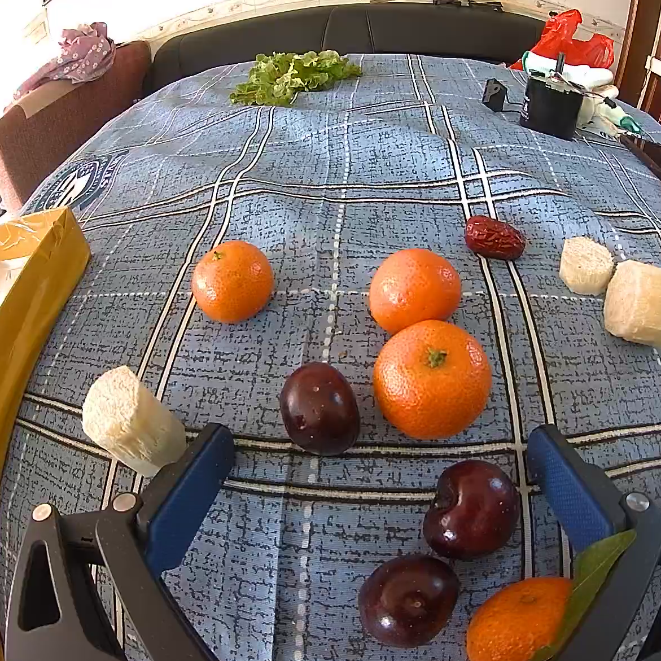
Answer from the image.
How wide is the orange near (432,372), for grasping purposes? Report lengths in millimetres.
35 mm

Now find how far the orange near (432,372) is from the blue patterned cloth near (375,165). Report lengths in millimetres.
163 mm

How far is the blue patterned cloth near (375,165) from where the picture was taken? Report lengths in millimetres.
209 mm

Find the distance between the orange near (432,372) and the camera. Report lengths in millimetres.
96 mm

